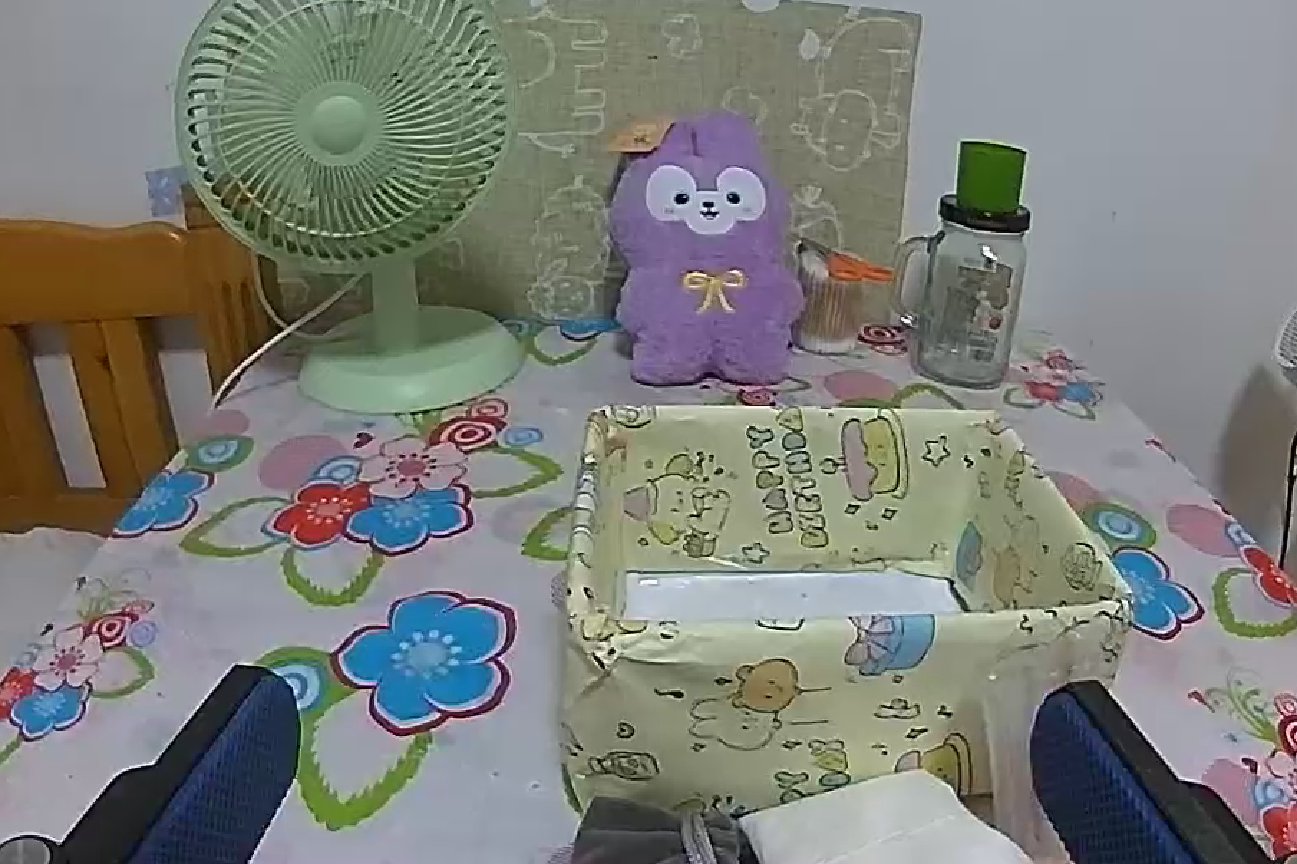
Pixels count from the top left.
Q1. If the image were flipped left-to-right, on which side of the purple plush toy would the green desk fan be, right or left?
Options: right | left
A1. right

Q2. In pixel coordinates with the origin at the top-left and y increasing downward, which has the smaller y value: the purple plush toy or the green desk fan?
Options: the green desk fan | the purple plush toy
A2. the green desk fan

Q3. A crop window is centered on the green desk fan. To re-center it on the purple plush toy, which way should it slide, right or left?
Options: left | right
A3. right

